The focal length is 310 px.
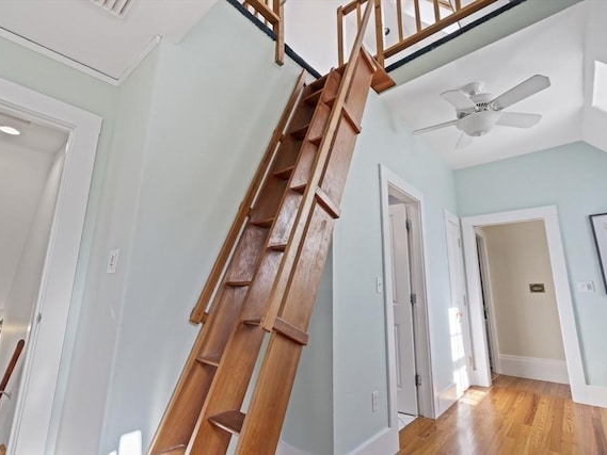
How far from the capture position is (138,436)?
129 cm

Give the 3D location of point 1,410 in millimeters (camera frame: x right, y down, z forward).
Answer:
(-2199, 1334, 2226)

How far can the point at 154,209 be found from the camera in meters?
1.47

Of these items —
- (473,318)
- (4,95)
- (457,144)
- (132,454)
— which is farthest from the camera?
(473,318)

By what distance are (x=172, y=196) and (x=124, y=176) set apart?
0.96 feet

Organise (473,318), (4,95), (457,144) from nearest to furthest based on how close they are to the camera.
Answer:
(4,95)
(457,144)
(473,318)

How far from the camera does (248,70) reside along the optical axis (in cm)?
202

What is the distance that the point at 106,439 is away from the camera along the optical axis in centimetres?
122

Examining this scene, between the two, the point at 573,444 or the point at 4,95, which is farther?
the point at 573,444

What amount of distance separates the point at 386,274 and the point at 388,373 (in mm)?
737

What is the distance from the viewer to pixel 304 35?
13.6 feet

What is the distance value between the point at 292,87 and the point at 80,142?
56.2 inches

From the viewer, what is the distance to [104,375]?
50.9 inches

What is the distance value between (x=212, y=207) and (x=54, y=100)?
101cm

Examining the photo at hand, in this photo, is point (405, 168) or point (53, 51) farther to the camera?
point (405, 168)

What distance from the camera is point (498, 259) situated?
508 centimetres

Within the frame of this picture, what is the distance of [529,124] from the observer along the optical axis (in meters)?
2.62

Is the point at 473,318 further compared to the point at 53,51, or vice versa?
the point at 473,318

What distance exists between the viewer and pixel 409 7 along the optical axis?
15.9ft

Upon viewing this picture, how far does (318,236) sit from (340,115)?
73 centimetres

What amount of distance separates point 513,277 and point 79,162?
5593 millimetres

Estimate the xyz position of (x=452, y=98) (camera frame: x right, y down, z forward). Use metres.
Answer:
(1.15, -1.00, 2.47)

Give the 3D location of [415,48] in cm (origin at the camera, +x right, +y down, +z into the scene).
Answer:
(166, -267, 473)
